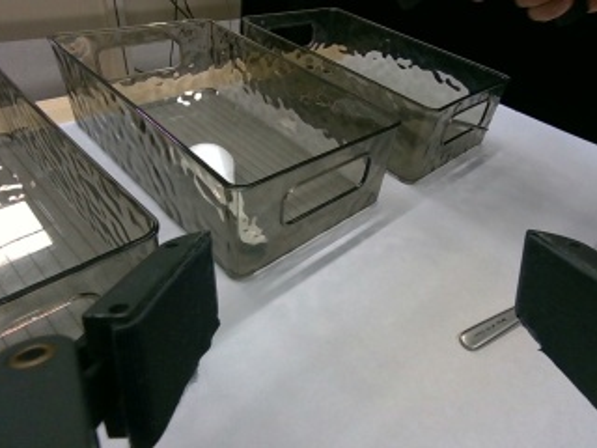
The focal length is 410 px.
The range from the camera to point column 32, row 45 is 131.8 cm.
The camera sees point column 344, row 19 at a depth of 52.8 cm.
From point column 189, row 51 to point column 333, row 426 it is 38.8 cm.
